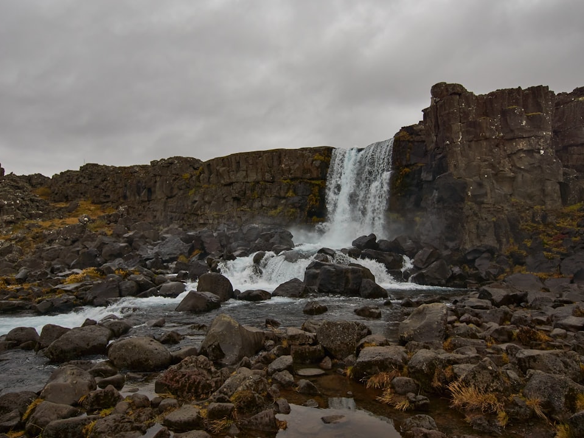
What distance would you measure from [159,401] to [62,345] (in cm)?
586

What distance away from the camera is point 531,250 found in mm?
32856

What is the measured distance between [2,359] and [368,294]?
1787 cm

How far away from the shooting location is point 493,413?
768 centimetres

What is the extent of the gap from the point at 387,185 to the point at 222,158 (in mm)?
26970

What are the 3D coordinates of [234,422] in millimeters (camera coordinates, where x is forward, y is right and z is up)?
(7793, -1089, -3857)

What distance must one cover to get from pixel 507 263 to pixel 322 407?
28773 millimetres

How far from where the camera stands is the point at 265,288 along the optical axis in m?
28.1

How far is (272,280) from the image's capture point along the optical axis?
30637mm

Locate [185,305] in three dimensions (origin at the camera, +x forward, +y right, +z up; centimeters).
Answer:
(2049, -528, -429)

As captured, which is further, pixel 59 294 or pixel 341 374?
pixel 59 294

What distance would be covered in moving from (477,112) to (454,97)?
103 inches

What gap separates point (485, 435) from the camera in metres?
7.07

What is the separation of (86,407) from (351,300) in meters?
16.8

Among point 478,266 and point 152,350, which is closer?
point 152,350

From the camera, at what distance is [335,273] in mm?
26105

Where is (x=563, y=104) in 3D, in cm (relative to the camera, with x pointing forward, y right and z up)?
(4394, 2920, 1232)

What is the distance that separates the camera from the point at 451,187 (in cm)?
3736

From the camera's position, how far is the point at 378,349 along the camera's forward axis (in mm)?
10366

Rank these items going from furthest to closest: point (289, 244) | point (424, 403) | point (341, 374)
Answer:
1. point (289, 244)
2. point (341, 374)
3. point (424, 403)

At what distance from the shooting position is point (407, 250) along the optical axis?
118 feet

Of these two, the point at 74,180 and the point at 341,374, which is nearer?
the point at 341,374

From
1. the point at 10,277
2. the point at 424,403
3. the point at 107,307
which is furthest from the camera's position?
the point at 10,277
